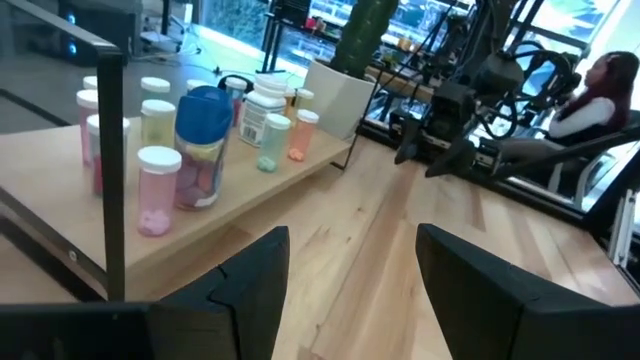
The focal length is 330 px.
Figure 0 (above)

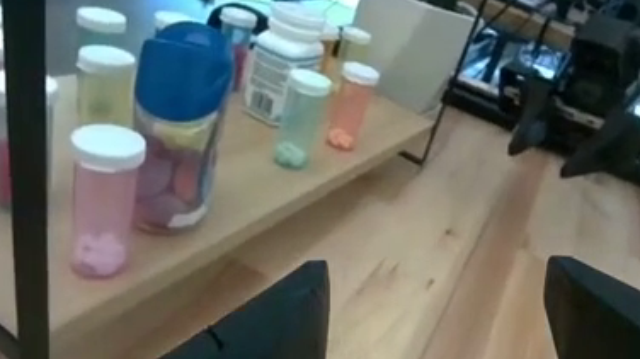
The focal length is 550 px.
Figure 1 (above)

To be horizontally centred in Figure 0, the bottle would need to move right.
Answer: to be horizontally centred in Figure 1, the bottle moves right.
